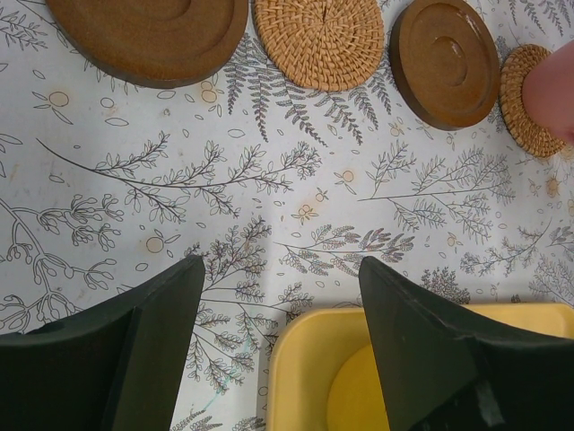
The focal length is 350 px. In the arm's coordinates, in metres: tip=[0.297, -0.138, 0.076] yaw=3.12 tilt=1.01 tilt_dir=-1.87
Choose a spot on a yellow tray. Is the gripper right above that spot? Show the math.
Yellow tray: at (319, 341)
Going straight down, the gripper lands at: (237, 259)
Offset right in the picture ≈ 0.054 m
Offset up in the picture ≈ -0.054 m
Picture right, in the arm's axes = (cos(yaw), sin(yaw)) = (cos(3.12), sin(3.12)) = (-1.000, 0.022)
Picture up, in the arm's axes = (-sin(yaw), cos(yaw)) = (-0.022, -1.000)
Move = offset right * picture right + offset up * picture up = 0.054 * (-1.000, 0.022) + (-0.054) * (-0.022, -1.000) = (-0.053, 0.055) m
New position = tip + move = (0.297, -0.138) + (-0.053, 0.055) = (0.244, -0.083) m
Length of the move = sqrt((-0.053)^2 + 0.055^2) = 0.076 m
Lined up (within 0.02 m)? 0.076 >= 0.02, so no
